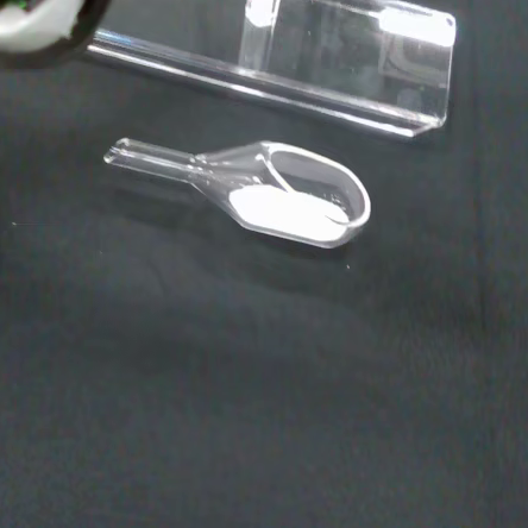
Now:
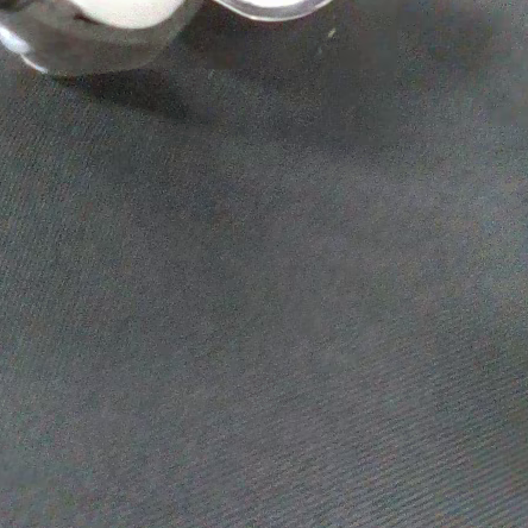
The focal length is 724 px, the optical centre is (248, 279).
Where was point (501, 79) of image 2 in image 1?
[435, 278]
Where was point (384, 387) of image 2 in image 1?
[388, 436]
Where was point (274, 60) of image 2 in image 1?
[321, 279]
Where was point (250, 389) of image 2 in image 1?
[328, 439]
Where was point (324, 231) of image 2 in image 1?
[353, 364]
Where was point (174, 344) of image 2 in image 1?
[292, 421]
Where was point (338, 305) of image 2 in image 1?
[363, 399]
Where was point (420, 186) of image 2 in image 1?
[398, 338]
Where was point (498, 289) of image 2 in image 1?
[439, 387]
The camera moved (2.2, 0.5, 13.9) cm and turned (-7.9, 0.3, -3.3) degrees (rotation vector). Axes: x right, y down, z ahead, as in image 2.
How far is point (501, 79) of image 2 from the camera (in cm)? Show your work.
Same point in image 1: (435, 278)
Lens distortion: small
Without the rotation = (435, 278) rotated by (7.9, -0.3, 3.3) degrees = (435, 188)
Disparity in y = 188 − 79 = 109 px
Pixels from centre = 188 − 279 = -91 px
Depth = (focal length × move down − pixels from centre × move ahead) / disparity = (724 × 0.5 − (-91) × 13.9) / 109 = (362 − (-1264.9)) / 109 = 1626.9 / 109 = 14.9 cm
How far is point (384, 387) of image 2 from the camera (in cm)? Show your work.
Same point in image 1: (388, 436)
Lens distortion: small
Without the rotation = (388, 436) rotated by (7.9, -0.3, 3.3) degrees = (375, 341)
Disparity in y = 341 − 387 = -46 px
Pixels from centre = 341 − 279 = 62 px
Depth = (focal length × move down − pixels from centre × move ahead) / disparity = (724 × 0.5 − 62 × 13.9) / (-46) = (362 − 861.8) / (-46) = -499.8 / (-46) = 10.9 cm
